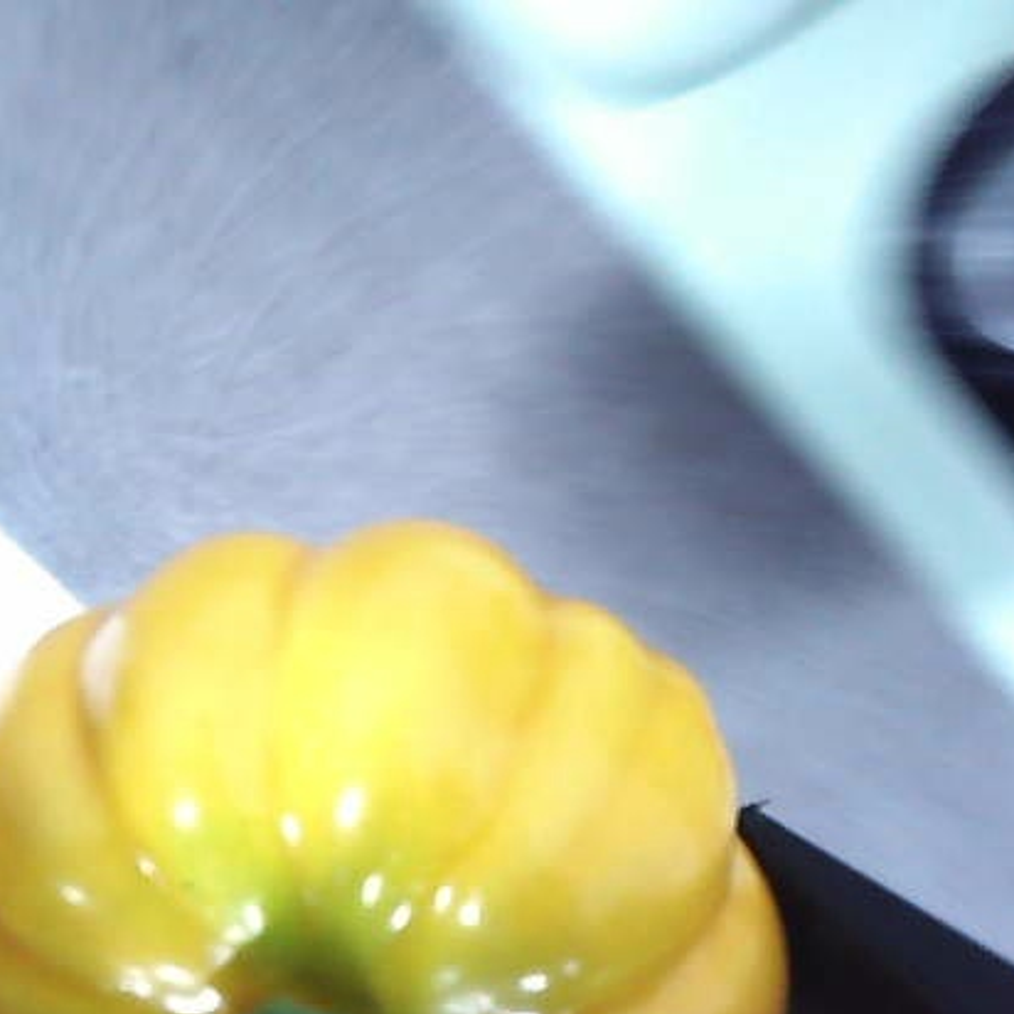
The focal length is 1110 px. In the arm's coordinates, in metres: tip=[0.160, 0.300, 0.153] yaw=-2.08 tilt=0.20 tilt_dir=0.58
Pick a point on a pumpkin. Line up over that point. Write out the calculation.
Pumpkin: at (358, 850)
Spot straight below the gripper: (361, 853)
Gap right in the picture ~ 0.005 m
Gap up in the picture ~ 0.018 m
Picture right, in the arm's axes = (cos(yaw), sin(yaw)) = (cos(-2.08), sin(-2.08)) = (-0.487, -0.873)
Picture up, in the arm's axes = (-sin(yaw), cos(yaw)) = (0.873, -0.487)
Move = gap right * picture right + gap up * picture up = 0.005 * (-0.487, -0.873) + 0.018 * (0.873, -0.487) = (0.013, -0.013) m
Goal = tip + move = (0.160, 0.300) + (0.013, -0.013) = (0.173, 0.287) m
Distance to move = sqrt(0.013**2 + (-0.013)**2) = 0.018 m
Lined up before the move (within 0.02 m)? 0.018 < 0.02, so yes
